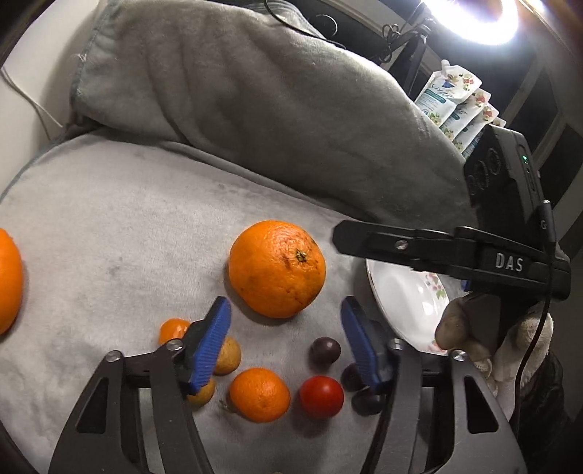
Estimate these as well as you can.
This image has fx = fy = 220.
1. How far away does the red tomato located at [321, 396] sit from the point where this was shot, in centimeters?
11.8 centimeters
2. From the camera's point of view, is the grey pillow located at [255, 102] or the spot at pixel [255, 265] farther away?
the grey pillow located at [255, 102]
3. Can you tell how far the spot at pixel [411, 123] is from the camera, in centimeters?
22.1 centimeters
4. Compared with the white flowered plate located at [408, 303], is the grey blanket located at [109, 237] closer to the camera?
yes
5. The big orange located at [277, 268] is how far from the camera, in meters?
0.138 meters
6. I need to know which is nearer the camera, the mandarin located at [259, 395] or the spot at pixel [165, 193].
the mandarin located at [259, 395]
